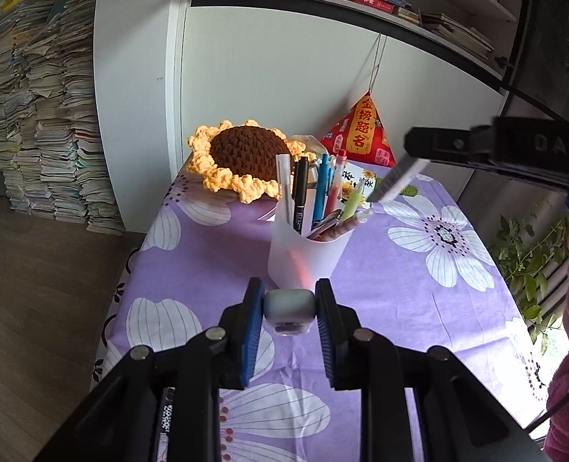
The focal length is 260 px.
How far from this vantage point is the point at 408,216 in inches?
16.47

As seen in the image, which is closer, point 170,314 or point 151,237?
point 170,314

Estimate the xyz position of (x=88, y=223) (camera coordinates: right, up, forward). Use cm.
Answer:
(-88.6, 2.3, 89.2)

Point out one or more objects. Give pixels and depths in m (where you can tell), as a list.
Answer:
- red triangular pouch (360, 135): 0.558 m
- purple flowered tablecloth (408, 295): 0.292 m
- crocheted sunflower (246, 156): 0.341 m
- translucent white pen cup (306, 251): 0.218 m
- plant (530, 287)

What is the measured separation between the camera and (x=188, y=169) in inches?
13.45

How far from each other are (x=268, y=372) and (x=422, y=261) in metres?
0.27

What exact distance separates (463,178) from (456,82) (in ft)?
1.33

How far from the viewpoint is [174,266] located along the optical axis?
27.2 cm

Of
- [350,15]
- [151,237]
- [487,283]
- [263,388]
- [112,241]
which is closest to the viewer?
[263,388]

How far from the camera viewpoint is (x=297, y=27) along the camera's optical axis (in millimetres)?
472

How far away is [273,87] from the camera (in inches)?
23.07

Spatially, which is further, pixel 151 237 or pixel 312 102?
pixel 312 102

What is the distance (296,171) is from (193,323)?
177 mm

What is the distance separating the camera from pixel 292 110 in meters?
0.64

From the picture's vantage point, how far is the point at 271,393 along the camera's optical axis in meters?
0.19

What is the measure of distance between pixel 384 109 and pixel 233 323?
0.73m

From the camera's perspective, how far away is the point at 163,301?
0.778 ft

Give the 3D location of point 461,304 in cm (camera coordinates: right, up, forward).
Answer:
(25.3, -10.9, 28.8)
